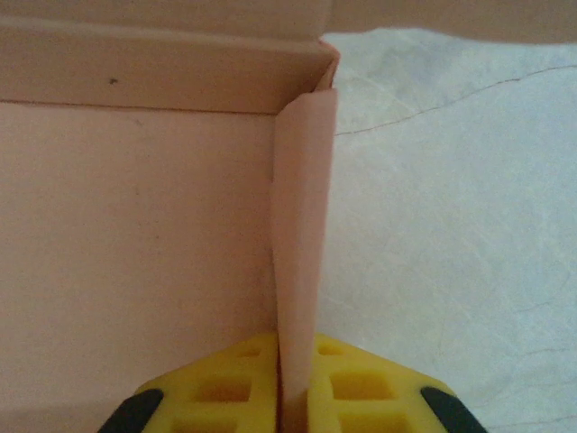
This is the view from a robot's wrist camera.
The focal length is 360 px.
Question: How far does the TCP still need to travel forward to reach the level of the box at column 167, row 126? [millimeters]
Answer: 23 millimeters

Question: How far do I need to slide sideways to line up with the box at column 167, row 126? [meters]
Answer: left 0.031 meters

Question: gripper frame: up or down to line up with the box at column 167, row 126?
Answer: up

